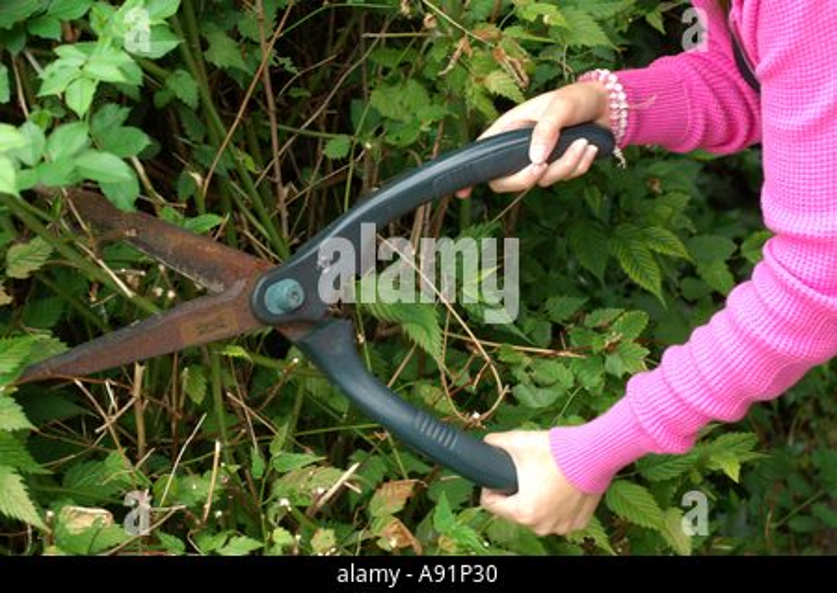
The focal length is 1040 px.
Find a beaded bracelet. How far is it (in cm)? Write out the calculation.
Pixel: (614, 106)
Opposite edges: (603, 71), (625, 166)
Span in pixels = √((625 − 603)² + (166 − 71)²) = 98 px
True span ≈ 7.5 cm
Distance = focal length × true span / span in pixels = 1040 × 7.5 / 98 = 79.6 cm
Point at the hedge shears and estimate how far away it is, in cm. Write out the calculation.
Pixel: (305, 298)
Opposite edges: (26, 370), (612, 147)
Span in pixels = √((612 − 26)² + (370 − 147)²) = 627 px
True span ≈ 44.8 cm
Distance = focal length × true span / span in pixels = 1040 × 44.8 / 627 = 74.3 cm
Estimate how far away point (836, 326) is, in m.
0.658
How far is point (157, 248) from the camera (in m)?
0.745
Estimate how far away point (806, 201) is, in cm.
63.8
